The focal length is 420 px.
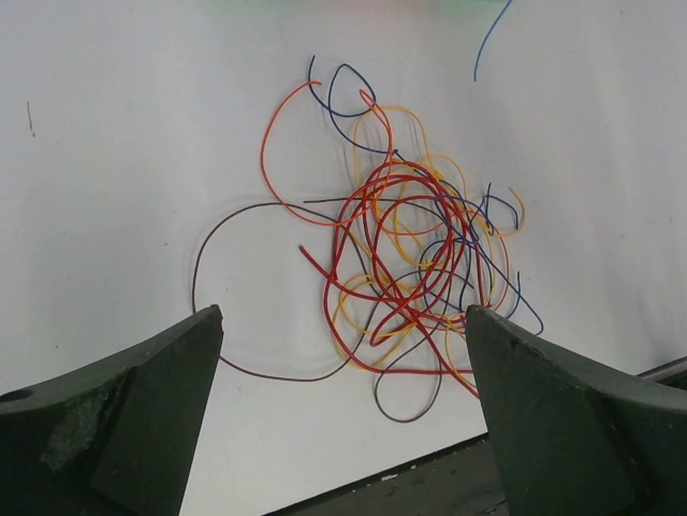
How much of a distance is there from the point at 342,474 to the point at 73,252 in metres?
0.269

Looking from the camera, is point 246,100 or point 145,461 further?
point 246,100

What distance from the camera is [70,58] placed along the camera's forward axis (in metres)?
0.304

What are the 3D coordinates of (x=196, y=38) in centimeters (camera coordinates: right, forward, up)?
(-12.3, 34.1, 18.3)

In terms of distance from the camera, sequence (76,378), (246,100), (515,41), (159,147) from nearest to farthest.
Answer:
(76,378), (159,147), (246,100), (515,41)

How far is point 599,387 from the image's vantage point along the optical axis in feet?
0.245

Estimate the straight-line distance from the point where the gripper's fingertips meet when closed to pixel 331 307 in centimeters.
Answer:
21.0

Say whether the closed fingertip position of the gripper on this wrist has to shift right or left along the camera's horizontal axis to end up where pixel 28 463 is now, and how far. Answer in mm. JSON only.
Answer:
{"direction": "left", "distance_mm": 43}

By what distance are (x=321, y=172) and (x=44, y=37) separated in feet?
0.733

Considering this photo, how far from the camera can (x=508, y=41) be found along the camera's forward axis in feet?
1.556

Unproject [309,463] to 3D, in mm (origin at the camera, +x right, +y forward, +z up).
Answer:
(-30, 337, -164)

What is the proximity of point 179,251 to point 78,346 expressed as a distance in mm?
94

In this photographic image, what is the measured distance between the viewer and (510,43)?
47.5 centimetres

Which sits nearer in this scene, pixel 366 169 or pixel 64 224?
pixel 64 224

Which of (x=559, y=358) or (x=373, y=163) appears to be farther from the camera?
(x=373, y=163)

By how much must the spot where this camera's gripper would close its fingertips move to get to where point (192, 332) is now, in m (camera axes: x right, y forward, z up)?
(-0.043, -0.029, -0.003)

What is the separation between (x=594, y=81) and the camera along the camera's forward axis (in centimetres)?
52.4

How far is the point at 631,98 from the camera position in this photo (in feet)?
1.799

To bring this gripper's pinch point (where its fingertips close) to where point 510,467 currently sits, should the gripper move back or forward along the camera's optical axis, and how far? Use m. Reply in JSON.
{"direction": "back", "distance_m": 0.041}

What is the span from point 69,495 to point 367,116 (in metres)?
0.374

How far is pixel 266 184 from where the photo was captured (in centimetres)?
34.9

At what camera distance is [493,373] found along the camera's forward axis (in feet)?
0.393

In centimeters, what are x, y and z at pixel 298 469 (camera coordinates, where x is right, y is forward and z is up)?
(-3.9, 33.4, -16.6)

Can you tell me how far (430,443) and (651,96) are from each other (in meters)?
0.548

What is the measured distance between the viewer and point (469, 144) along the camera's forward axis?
436 mm

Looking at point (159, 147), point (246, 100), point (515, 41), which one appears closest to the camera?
point (159, 147)

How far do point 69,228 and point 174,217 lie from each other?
0.229 feet
